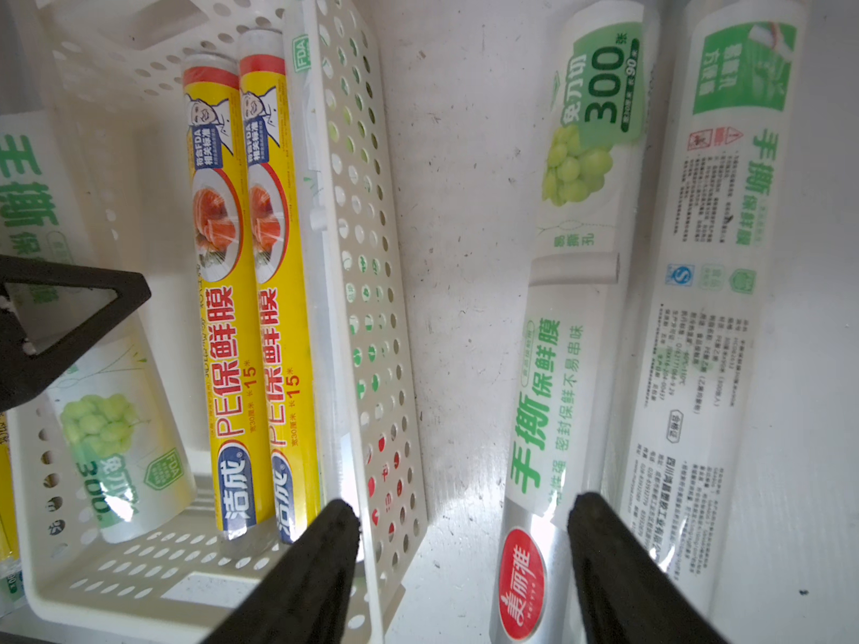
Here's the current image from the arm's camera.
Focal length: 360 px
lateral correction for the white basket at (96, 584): left
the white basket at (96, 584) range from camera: 23.5 centimeters
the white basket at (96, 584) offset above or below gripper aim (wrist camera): 16.3 centimeters down
